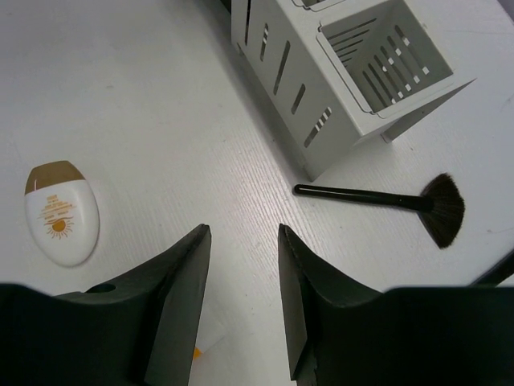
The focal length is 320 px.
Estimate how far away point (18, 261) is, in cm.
29.9
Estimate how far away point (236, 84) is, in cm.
35.4
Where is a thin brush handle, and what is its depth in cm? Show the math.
Position in the image: (411, 203)
Edges: (294, 190), (433, 205)
Size in pixels = sqrt((433 - 294)^2 + (205 - 190)^2) = 140 px
Actual size ≈ 15.1 cm
Depth = focal length * actual size / size in pixels = 320 * 15.1 / 140 = 34.5 cm
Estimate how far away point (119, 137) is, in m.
0.331
